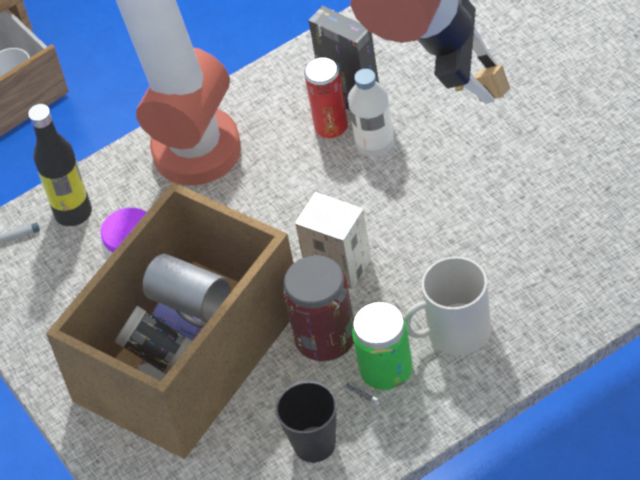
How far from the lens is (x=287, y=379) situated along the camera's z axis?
2945mm

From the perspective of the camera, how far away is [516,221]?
10.069 ft

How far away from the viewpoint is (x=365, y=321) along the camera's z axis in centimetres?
284.8

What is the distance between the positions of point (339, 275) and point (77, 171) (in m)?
0.48

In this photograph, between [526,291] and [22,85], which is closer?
[526,291]

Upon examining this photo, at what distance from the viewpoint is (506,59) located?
3267mm

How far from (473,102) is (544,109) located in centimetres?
11.1

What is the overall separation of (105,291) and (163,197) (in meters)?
0.16

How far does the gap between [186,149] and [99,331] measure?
36.6cm

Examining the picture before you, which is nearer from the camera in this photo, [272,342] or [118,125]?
[272,342]

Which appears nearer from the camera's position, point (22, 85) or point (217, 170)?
point (217, 170)

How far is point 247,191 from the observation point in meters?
3.17

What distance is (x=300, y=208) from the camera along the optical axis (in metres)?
3.13

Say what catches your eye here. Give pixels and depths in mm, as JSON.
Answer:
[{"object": "jar", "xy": [382, 346], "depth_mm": 2829}, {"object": "bottle", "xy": [59, 171], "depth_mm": 3064}]

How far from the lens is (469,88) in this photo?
2.77 metres

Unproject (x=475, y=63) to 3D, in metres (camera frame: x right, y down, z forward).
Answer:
(0.245, -0.278, 3.270)

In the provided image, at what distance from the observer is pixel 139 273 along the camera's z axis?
296.6 cm

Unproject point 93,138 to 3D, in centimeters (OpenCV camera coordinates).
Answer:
(-48.8, -21.9, 447.2)
